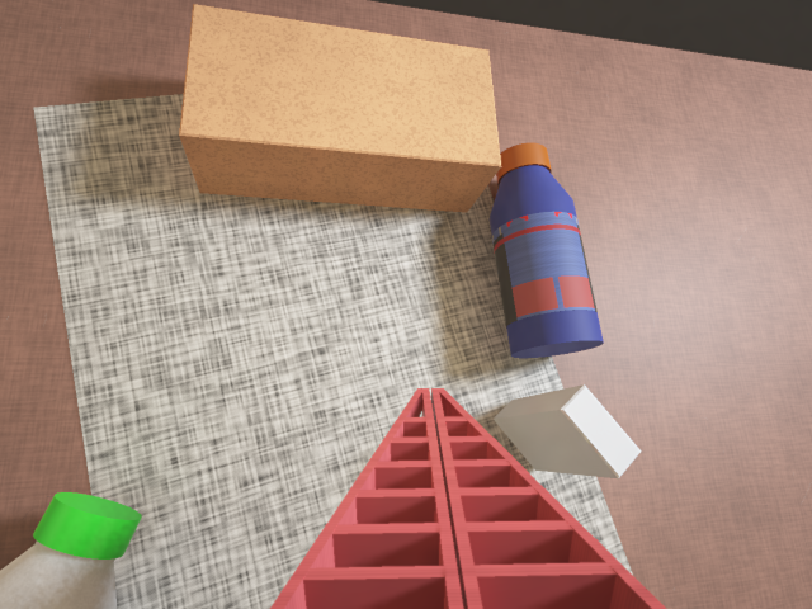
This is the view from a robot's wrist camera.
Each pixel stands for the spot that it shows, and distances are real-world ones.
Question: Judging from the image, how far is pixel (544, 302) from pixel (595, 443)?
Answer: 70 millimeters

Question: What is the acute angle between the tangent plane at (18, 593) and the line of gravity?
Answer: 56°

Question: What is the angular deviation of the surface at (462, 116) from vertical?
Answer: 90°

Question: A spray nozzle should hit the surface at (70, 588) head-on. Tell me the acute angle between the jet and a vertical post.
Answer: 40°

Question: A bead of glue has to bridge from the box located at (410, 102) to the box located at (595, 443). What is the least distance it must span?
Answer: 110 millimeters

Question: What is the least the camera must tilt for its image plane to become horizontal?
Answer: 21°

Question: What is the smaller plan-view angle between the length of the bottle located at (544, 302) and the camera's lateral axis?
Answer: 84°

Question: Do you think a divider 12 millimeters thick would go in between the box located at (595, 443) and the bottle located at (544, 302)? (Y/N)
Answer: Y

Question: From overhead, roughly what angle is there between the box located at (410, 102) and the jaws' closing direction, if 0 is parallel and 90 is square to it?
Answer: 1°

